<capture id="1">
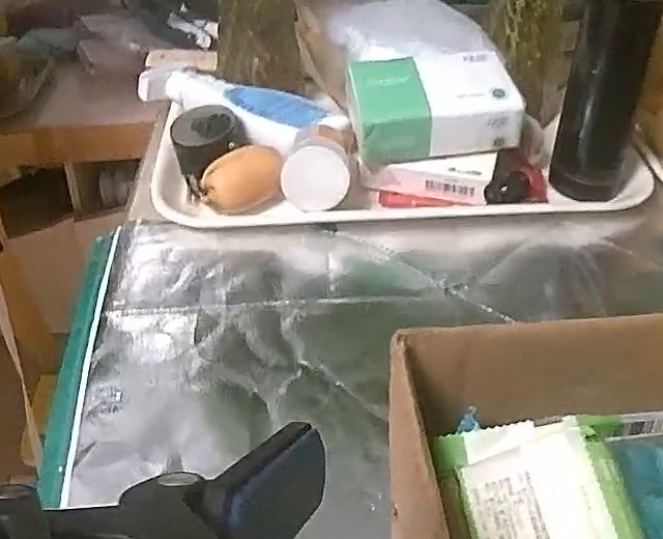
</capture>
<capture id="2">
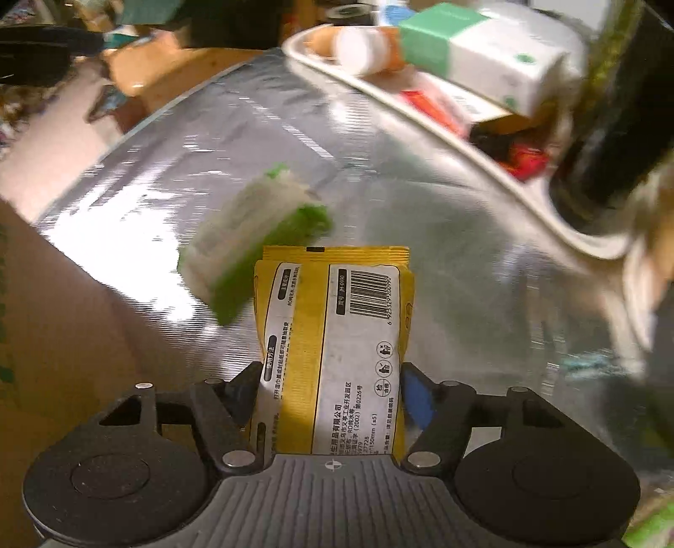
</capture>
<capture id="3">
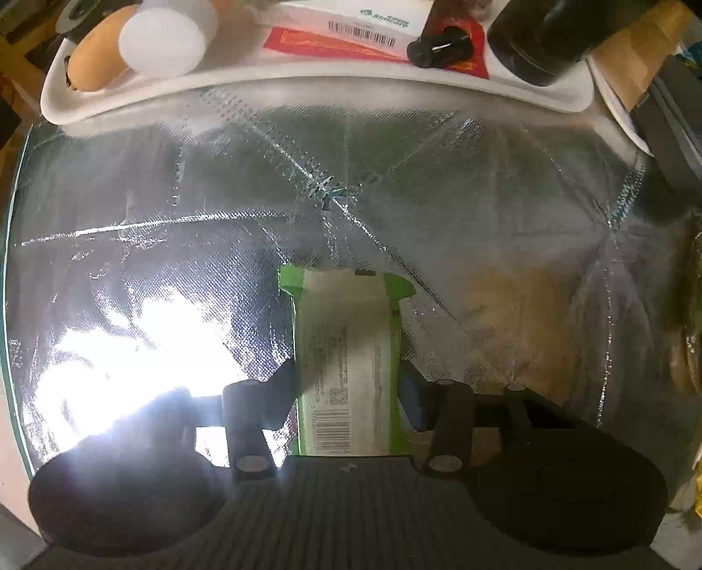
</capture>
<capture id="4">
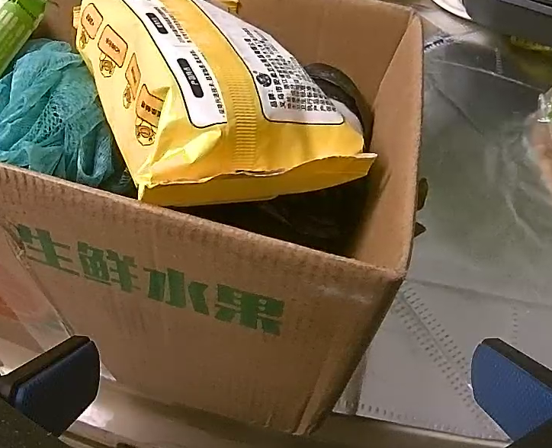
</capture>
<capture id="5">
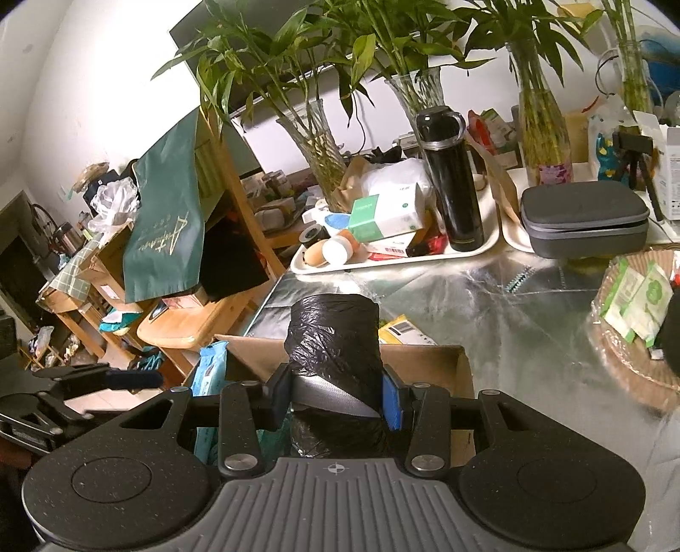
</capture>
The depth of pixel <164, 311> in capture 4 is 219 mm.
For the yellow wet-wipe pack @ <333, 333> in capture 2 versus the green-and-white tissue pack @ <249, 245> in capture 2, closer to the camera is the yellow wet-wipe pack.
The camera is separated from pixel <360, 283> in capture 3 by 123 mm.
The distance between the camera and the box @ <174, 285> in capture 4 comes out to 202 mm.
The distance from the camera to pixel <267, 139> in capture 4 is 188 mm.
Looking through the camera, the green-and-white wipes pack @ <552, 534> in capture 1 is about 216 mm away.
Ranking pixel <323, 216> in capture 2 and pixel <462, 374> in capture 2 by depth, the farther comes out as pixel <323, 216> in capture 2.
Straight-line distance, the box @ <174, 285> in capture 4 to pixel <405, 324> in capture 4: 198 mm.
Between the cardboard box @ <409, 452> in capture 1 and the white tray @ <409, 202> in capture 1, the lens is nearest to the cardboard box.
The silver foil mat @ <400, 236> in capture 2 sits 207 mm from the camera.
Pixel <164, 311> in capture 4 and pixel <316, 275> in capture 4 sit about 71 mm from each other.
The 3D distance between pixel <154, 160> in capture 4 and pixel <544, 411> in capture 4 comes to 138 mm.
